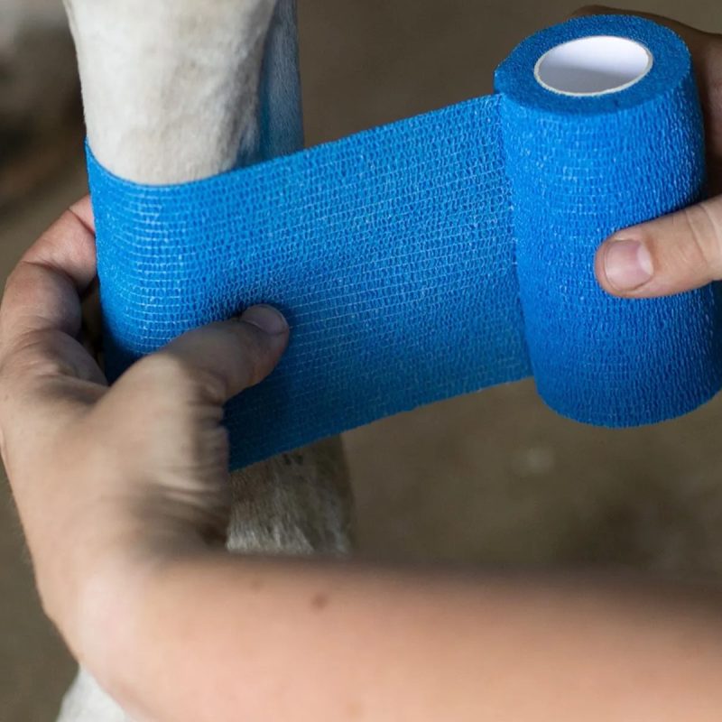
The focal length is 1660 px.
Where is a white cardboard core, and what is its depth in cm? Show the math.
Pixel: (593, 66)
Endpoints: (534, 73), (652, 59)
Size in pixels = sqrt((652 - 534)**2 + (73 - 59)**2) = 119 px
Physical size ~ 3.1 cm
Depth = focal length * physical size / size in pixels = 1660 * 3.1 / 119 = 43.2 cm
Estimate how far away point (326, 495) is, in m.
0.49
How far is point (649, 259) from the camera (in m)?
0.41
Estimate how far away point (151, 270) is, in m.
0.43
